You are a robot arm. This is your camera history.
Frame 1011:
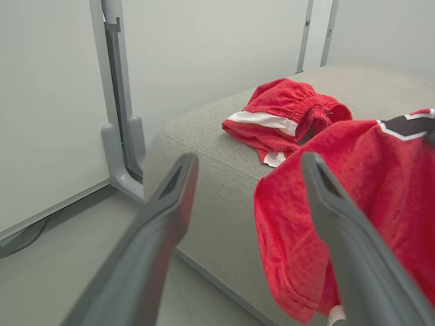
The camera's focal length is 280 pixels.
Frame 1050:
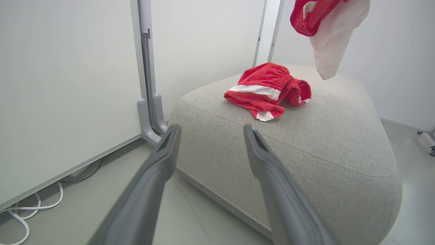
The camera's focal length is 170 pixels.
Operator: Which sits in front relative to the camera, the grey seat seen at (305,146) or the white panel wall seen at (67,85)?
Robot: The grey seat.
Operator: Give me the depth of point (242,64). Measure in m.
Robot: 1.298 metres.
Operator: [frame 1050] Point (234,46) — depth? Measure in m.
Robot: 1.108 metres.
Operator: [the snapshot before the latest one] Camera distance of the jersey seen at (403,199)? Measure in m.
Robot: 0.161 metres.
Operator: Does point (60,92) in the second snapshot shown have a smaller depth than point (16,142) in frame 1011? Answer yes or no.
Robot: Yes.
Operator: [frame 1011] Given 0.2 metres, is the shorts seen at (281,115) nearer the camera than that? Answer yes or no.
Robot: No.
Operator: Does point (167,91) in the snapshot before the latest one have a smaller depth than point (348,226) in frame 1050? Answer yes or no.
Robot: No.
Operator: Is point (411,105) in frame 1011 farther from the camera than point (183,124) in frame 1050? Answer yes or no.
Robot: Yes.
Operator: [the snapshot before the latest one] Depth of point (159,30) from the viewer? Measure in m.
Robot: 0.748 metres.
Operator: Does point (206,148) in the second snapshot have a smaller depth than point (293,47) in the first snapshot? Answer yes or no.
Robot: Yes.
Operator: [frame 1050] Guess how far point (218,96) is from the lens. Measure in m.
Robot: 0.462 metres.
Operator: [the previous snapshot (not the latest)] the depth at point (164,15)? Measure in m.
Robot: 0.738 metres.
